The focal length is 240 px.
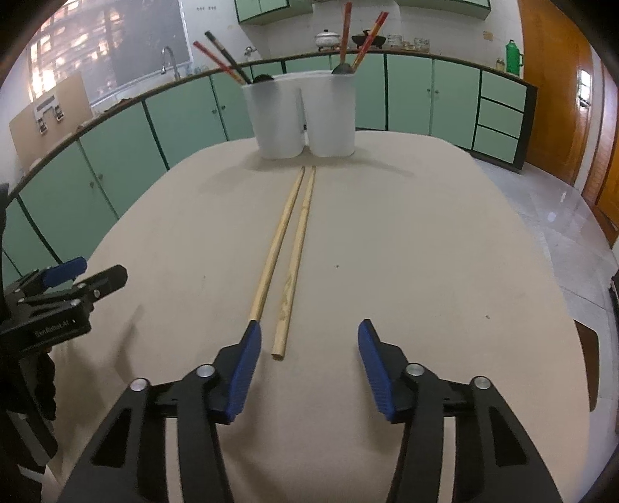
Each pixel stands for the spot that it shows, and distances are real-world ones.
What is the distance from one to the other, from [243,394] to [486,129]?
2.057m

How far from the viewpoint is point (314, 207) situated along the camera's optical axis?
0.231m

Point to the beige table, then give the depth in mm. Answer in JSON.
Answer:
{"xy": [425, 252], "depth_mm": 174}

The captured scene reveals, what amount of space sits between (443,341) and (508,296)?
7.5cm

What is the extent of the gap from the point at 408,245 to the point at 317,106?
21.0cm

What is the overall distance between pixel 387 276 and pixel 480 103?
190.7 cm

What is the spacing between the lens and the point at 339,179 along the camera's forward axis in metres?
0.264

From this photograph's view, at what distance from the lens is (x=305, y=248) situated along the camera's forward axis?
7.61 inches

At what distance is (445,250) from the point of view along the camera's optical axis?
6.77 inches

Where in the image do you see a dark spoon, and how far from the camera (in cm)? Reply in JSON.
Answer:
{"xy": [342, 68], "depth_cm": 20.9}

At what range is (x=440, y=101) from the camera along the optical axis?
1.270m

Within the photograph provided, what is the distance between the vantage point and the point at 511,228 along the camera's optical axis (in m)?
0.179

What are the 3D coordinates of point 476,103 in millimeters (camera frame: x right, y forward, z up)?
(1219, 1100, 1166)

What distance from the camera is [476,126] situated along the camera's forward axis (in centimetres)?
123.4

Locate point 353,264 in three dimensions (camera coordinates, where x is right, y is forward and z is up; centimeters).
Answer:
(3.2, 17.5, -0.1)

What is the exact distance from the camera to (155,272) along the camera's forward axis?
198mm

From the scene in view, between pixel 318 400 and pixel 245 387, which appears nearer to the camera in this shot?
pixel 245 387

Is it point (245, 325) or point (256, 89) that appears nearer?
point (245, 325)

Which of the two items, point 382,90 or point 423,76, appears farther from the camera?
point 382,90

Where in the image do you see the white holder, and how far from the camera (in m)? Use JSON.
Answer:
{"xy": [305, 115], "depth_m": 0.274}
